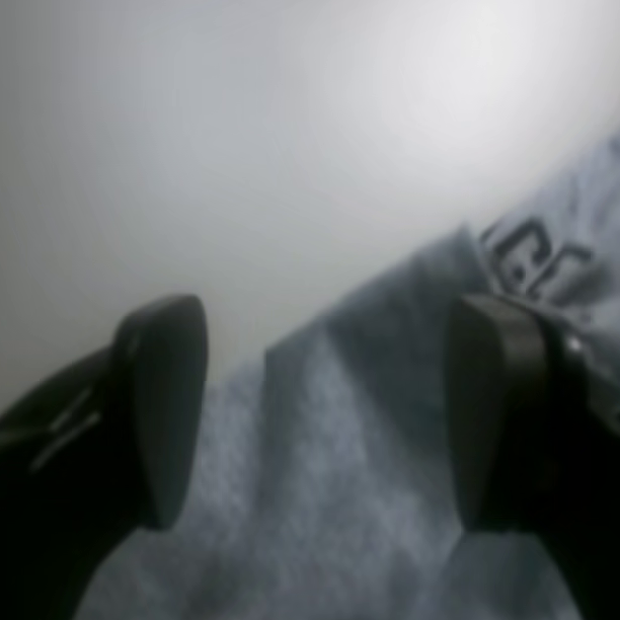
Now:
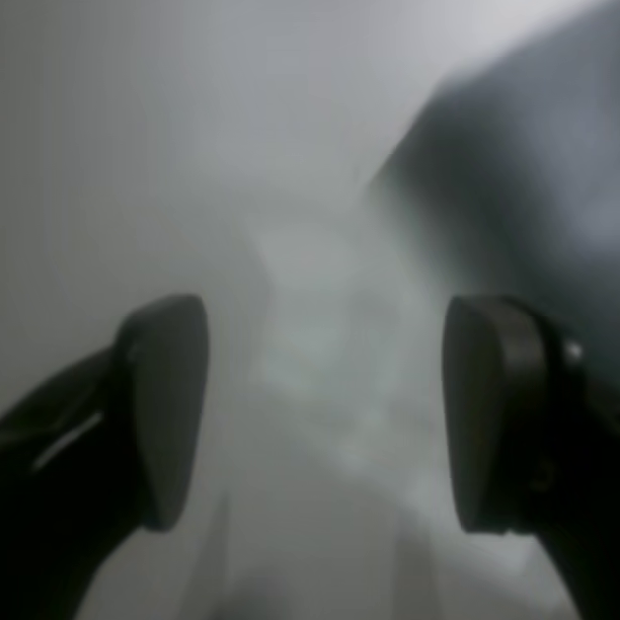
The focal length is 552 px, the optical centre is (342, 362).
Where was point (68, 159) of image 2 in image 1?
[24, 375]
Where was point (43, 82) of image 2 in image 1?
[3, 309]
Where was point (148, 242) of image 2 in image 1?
hidden
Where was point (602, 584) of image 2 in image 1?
on the gripper
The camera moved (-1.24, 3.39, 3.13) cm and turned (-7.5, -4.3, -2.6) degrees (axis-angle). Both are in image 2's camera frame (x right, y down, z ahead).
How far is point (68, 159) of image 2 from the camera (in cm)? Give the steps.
In image 1: (24, 375)
Lens distortion: small
Corrected for the turn = (24, 375) rotated by (7.5, 4.3, 2.6) degrees = (76, 290)
Disparity in y = 290 - 159 = 131 px
Pixels from centre = 290 - 362 = -72 px
Depth = (focal length * move down - pixels from centre * move ahead) / disparity = (552 * 3.39 - (-72) * 3.13) / 131 = (1871.28 - (-225.36)) / 131 = 2096.64 / 131 = 16.0 cm
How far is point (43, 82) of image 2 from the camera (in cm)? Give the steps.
In image 1: (3, 309)
Lens distortion: small
Corrected for the turn = (3, 309) rotated by (7.5, 4.3, 2.6) degrees = (55, 224)
Disparity in y = 224 - 82 = 142 px
Pixels from centre = 224 - 362 = -138 px
Depth = (focal length * move down - pixels from centre * move ahead) / disparity = (552 * 3.39 - (-138) * 3.13) / 142 = (1871.28 - (-431.94)) / 142 = 2303.22 / 142 = 16.2 cm
